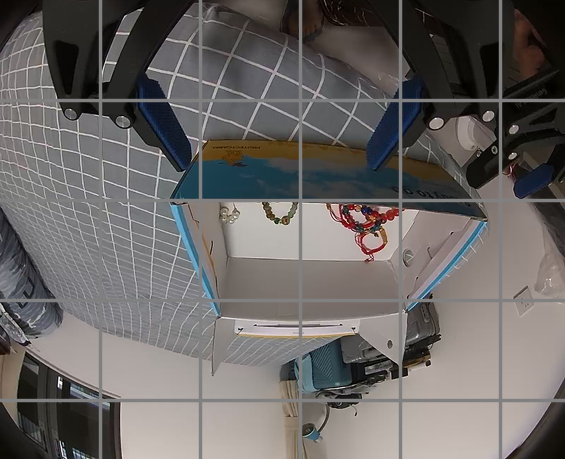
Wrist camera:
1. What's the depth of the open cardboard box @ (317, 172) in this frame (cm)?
19.0cm.
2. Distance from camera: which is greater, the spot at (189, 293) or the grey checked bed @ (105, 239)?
The spot at (189, 293).
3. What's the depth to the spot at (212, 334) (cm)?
84.9cm.
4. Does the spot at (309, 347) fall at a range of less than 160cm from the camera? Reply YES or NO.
YES.
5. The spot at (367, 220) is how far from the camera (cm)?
31.2cm.
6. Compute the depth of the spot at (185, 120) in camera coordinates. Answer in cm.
21.2cm.
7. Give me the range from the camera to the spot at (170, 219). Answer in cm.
32.3cm.
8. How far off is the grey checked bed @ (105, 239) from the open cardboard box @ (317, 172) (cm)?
45.8cm.
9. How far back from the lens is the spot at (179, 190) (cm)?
16.4cm.
